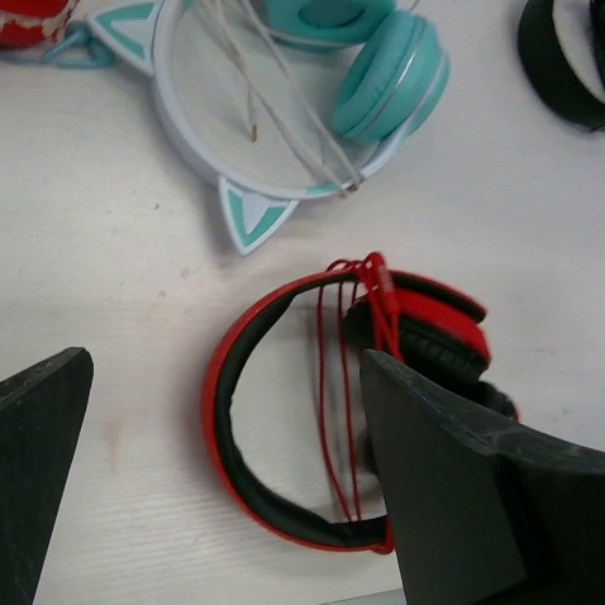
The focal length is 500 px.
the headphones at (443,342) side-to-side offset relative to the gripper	4.5 in right.
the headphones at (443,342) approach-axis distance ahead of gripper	2.9 in.
